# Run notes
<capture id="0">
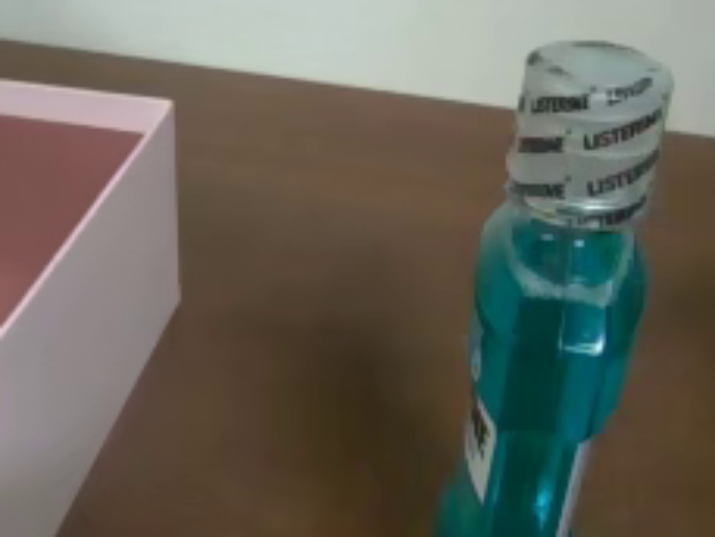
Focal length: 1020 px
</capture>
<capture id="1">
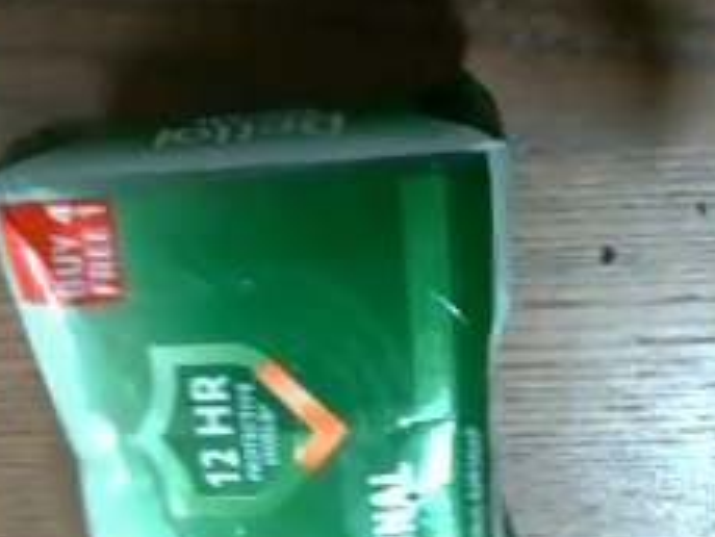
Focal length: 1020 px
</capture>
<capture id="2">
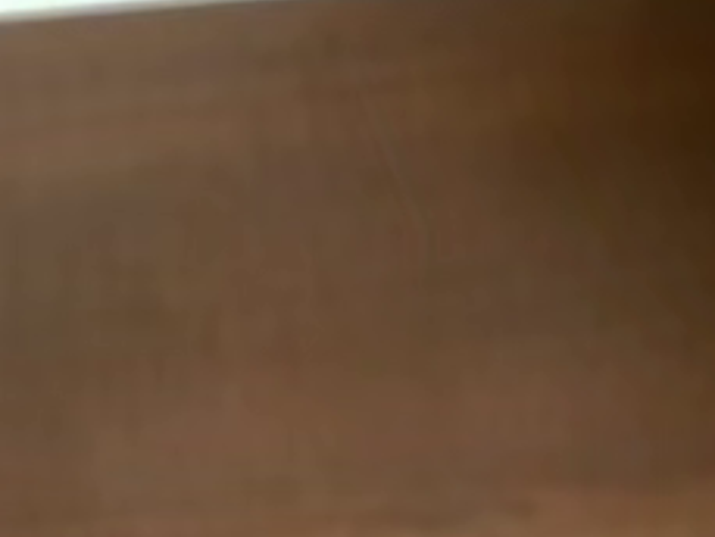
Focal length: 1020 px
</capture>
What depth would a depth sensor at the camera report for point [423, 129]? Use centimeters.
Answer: about 70.9 centimetres
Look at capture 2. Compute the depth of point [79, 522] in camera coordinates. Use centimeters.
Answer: about 54.4 centimetres
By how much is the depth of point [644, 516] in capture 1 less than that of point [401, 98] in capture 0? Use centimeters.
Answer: 47.7 centimetres
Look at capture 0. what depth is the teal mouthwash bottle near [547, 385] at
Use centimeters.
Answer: about 21.9 centimetres
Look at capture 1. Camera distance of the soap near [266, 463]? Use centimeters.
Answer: about 11.2 centimetres
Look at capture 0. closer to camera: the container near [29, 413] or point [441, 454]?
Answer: the container near [29, 413]
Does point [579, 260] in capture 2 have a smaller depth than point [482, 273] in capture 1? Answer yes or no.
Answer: no
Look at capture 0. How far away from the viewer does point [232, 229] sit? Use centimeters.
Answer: about 48.7 centimetres
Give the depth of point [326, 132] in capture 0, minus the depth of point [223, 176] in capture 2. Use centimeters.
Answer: -9.5 centimetres
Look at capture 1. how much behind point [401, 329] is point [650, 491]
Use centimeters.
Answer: about 4.5 centimetres
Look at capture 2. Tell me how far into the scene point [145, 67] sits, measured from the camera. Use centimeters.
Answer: about 72.6 centimetres
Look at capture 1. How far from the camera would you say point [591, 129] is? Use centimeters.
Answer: about 12.6 centimetres
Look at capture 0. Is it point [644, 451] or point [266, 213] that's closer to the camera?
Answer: point [644, 451]
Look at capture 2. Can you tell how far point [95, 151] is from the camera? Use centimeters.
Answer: about 67.9 centimetres
